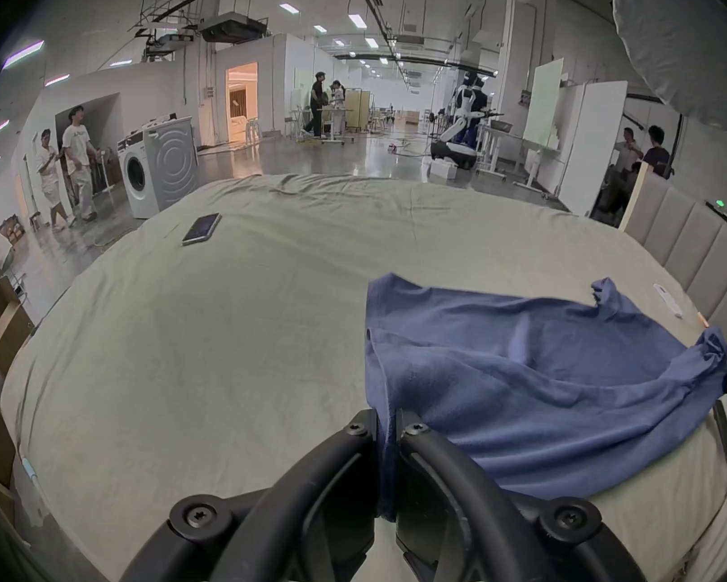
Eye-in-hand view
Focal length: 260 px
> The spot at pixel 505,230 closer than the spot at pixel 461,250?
nope
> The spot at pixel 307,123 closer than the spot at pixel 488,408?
nope
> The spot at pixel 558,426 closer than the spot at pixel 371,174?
yep
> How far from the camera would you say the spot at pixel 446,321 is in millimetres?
325
